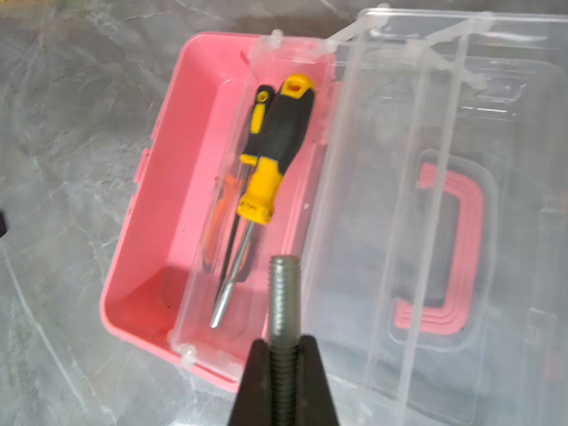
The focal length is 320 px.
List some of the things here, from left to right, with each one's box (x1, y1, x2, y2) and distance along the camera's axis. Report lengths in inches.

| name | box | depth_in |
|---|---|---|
| pink plastic toolbox | [101, 33, 335, 390] | 13.3 |
| yellow black screwdriver | [203, 85, 276, 294] | 10.1 |
| yellow black screwdriver | [210, 75, 315, 329] | 9.1 |

